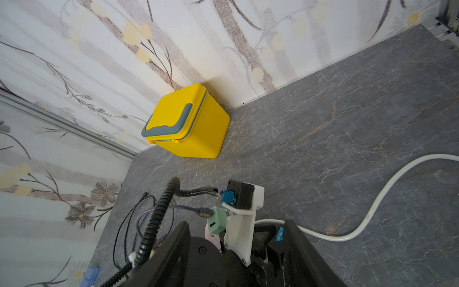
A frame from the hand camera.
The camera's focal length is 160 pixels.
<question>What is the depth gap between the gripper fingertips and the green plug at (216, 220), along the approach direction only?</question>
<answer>0.142 meters</answer>
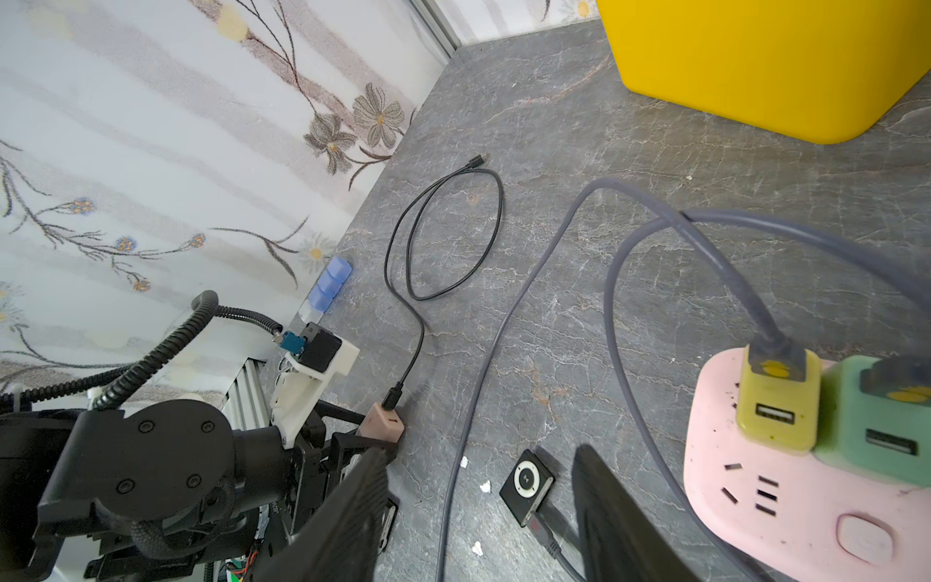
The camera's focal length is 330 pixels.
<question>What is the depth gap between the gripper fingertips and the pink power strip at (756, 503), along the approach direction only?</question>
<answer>0.038 meters</answer>
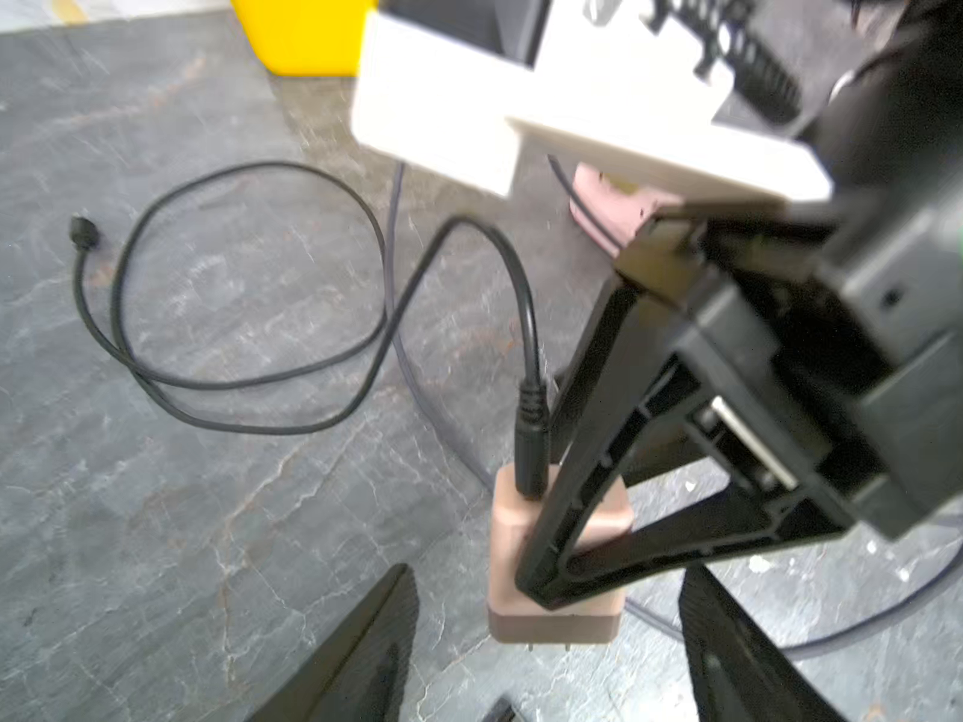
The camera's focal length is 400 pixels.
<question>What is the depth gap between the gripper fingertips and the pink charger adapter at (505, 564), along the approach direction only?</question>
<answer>0.015 meters</answer>
